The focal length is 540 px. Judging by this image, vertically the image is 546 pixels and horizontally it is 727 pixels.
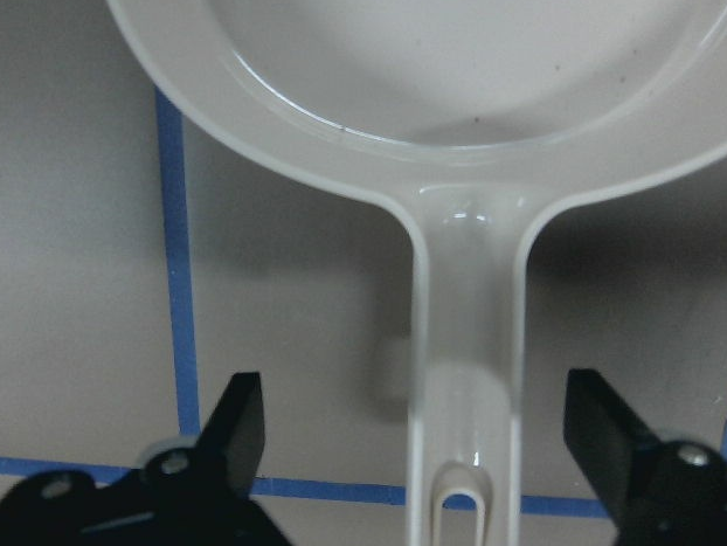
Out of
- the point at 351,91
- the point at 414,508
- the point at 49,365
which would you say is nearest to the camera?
the point at 414,508

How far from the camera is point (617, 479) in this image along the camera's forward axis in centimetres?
11.3

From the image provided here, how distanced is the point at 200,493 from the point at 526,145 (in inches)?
6.44

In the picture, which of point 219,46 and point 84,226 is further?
point 84,226

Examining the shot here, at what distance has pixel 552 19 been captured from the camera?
0.190m

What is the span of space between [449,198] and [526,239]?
0.029 meters

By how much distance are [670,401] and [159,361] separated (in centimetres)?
21.1

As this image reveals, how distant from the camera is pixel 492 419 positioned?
0.616ft

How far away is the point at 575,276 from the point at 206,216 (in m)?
0.148

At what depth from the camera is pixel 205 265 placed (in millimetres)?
220

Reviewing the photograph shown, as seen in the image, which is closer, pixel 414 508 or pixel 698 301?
pixel 414 508

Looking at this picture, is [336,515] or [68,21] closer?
[68,21]

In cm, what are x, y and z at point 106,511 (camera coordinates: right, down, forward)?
(-4.3, 4.0, 9.0)

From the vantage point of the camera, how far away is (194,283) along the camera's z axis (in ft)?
0.726

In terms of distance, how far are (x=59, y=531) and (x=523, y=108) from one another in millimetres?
186

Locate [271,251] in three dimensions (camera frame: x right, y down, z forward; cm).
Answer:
(-3.7, -0.8, 21.8)

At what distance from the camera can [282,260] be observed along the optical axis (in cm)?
21.9

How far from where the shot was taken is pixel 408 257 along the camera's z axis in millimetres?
215

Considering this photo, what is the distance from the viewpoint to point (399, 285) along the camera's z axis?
0.218 meters

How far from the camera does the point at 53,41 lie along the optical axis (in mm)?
207

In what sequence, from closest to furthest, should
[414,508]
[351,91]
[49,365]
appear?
[414,508] < [351,91] < [49,365]

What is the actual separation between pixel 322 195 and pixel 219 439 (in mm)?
125

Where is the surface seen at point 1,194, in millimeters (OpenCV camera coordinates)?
(-145, -32, 218)
